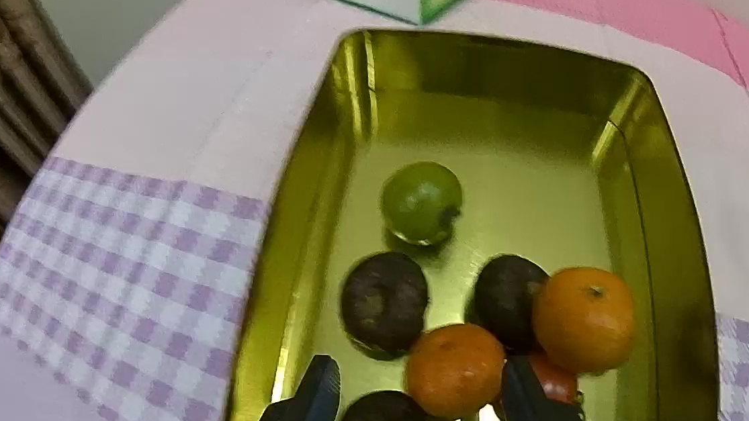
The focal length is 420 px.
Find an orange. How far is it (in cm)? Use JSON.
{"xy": [455, 371], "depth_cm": 14.2}
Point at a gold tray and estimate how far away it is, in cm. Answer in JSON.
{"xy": [680, 234], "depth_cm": 16.3}
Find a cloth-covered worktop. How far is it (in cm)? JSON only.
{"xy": [156, 153], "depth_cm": 22.1}
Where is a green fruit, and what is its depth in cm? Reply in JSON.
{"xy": [422, 201], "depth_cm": 17.1}
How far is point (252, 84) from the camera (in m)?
0.245
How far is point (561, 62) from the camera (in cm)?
20.1
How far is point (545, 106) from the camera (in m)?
0.234
